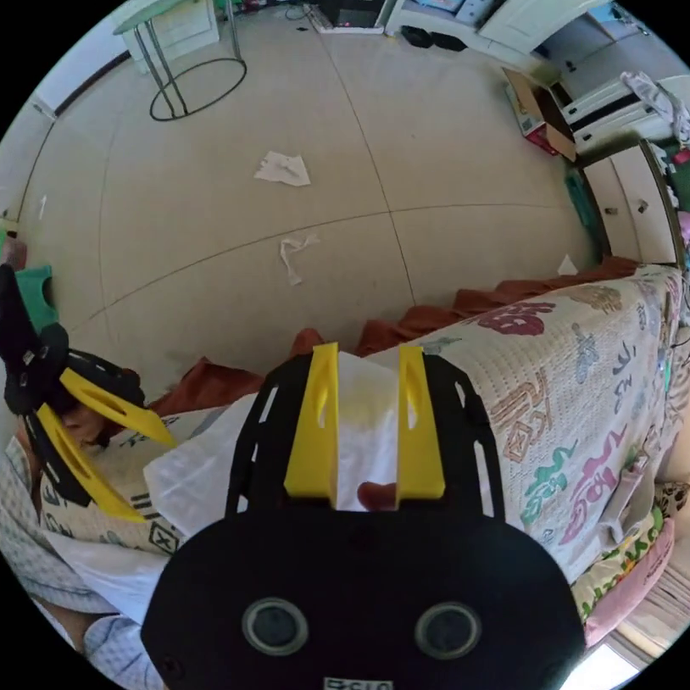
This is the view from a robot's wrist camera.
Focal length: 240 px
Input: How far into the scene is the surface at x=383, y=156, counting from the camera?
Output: 53.8 centimeters
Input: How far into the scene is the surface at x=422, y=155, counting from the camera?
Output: 55.1 centimeters
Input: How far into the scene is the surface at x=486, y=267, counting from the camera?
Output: 60.4 centimeters
